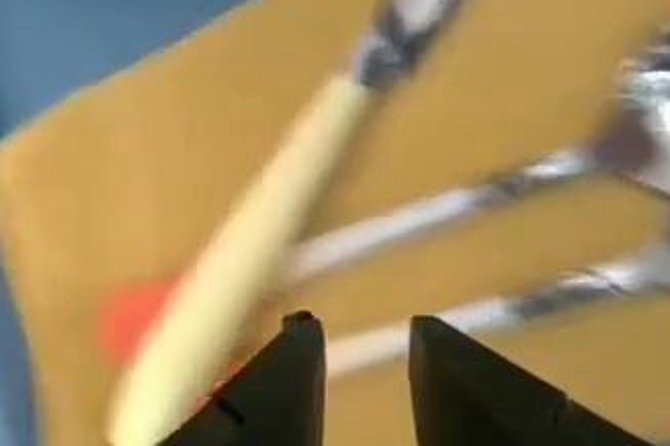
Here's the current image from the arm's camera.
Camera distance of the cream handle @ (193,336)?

About 16.3 cm.

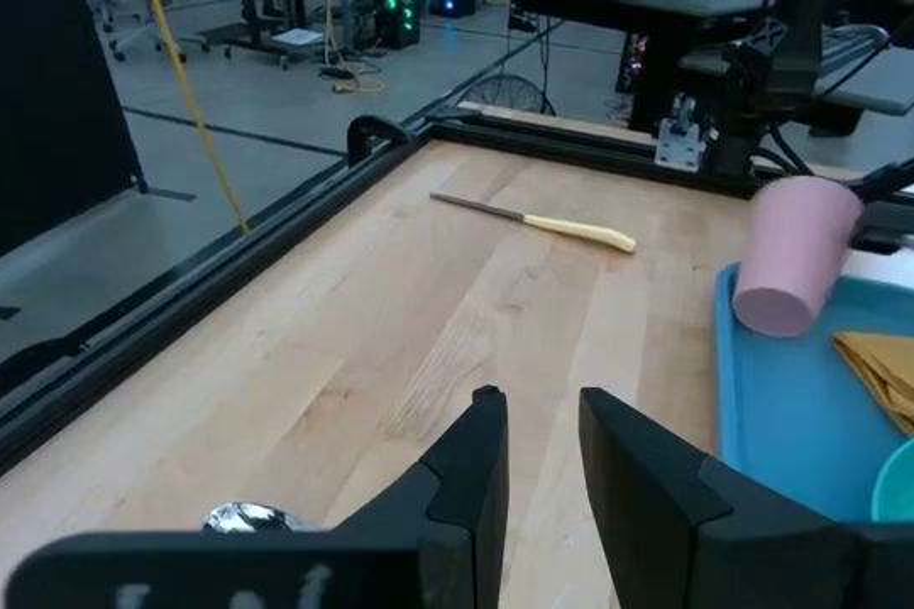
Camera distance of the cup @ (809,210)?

About 38.3 cm.

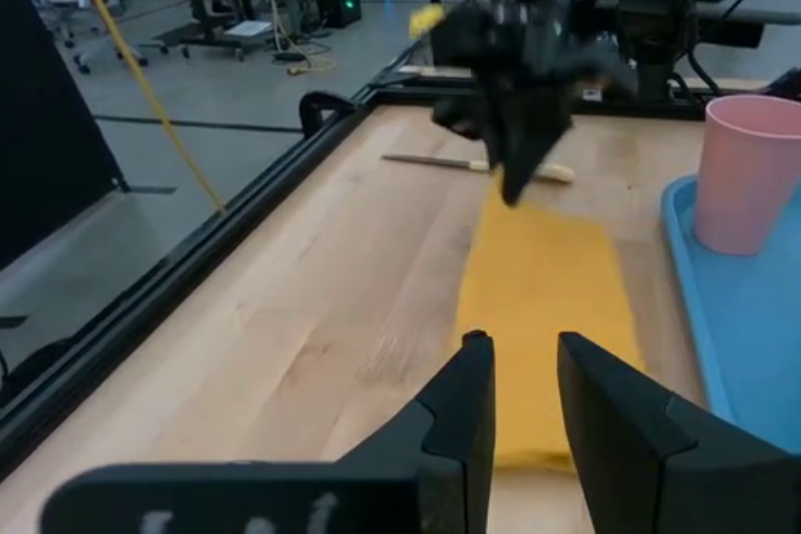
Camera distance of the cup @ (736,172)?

About 35.8 cm.

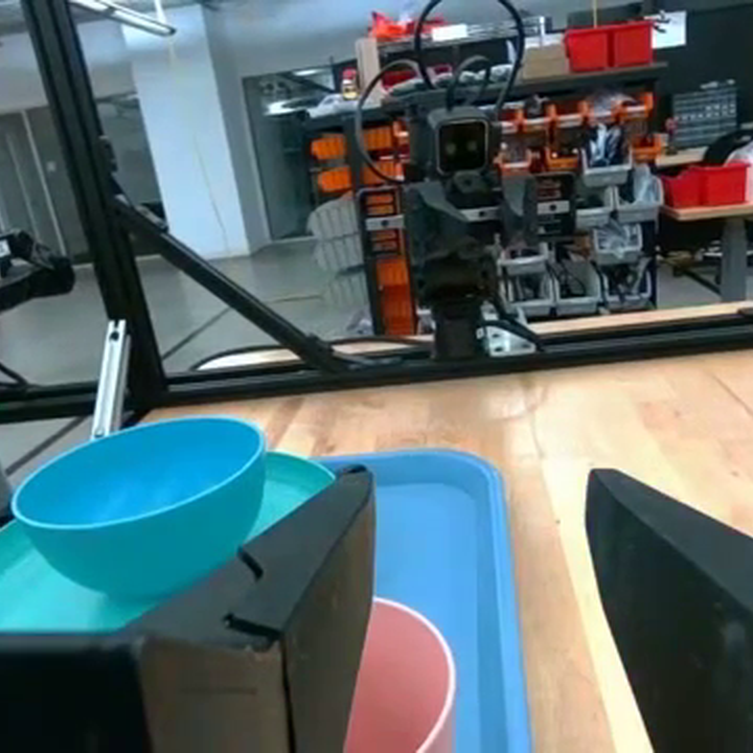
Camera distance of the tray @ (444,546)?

About 43.9 cm.

